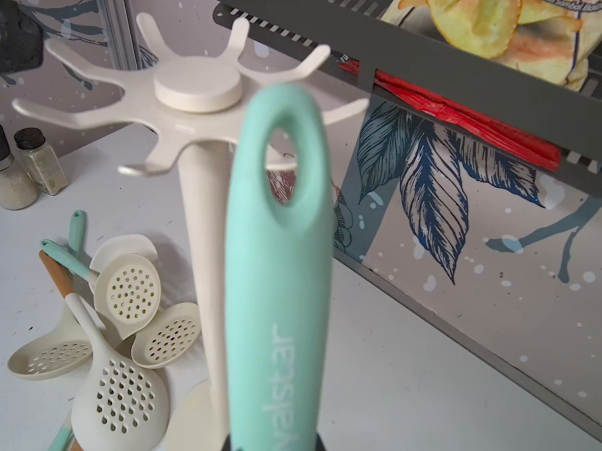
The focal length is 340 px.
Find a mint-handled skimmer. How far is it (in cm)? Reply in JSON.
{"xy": [277, 238], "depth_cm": 6.0}
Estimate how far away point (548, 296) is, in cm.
45.5
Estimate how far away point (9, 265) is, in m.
0.53
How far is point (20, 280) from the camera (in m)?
0.52
